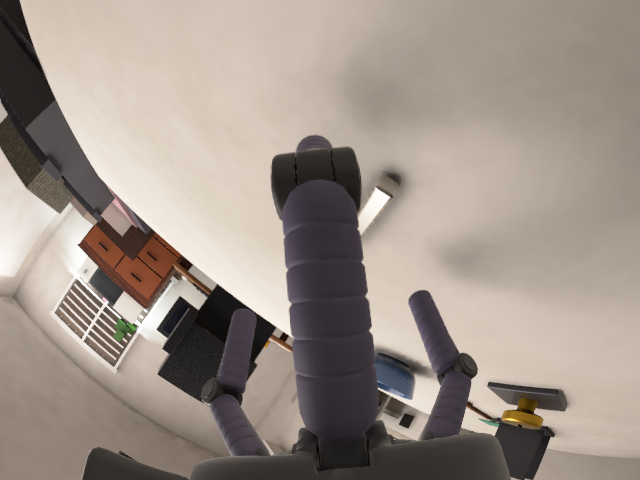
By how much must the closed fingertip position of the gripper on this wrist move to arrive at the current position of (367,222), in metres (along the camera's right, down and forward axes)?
(0.020, -0.023, 0.005)

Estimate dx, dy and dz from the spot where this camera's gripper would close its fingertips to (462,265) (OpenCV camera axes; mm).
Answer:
(75, 0, 5)

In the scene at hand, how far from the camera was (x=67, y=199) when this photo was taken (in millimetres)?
1265

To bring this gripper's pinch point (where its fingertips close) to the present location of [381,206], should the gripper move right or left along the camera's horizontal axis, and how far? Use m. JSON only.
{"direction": "right", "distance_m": 0.024}

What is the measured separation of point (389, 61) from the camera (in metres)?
0.074

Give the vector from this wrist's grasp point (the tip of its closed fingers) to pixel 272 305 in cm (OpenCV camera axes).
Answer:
(-10.9, 13.1, 45.5)

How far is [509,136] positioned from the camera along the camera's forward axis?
0.231ft

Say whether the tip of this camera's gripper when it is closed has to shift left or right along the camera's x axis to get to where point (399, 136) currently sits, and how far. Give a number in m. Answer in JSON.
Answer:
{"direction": "right", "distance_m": 0.027}

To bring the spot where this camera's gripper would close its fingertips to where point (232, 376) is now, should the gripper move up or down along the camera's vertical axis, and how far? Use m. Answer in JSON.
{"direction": "down", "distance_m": 0.049}

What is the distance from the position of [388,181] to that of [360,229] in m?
0.037

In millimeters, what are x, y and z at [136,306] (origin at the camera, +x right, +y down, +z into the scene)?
(-1915, 694, 2348)

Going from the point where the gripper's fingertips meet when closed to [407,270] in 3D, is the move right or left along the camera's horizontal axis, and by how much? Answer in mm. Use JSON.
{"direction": "right", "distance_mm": 54}

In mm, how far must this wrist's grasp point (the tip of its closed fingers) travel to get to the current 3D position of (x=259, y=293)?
449

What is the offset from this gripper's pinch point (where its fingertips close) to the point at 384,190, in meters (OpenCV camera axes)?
(0.024, -0.035, -0.019)

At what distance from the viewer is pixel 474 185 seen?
0.094m

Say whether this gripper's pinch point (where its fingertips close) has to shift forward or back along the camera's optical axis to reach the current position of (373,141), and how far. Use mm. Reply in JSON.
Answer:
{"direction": "back", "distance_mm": 26}

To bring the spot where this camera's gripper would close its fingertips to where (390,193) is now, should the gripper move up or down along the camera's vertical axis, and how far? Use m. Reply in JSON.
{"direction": "up", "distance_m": 0.034}

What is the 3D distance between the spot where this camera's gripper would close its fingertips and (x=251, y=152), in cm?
8.6
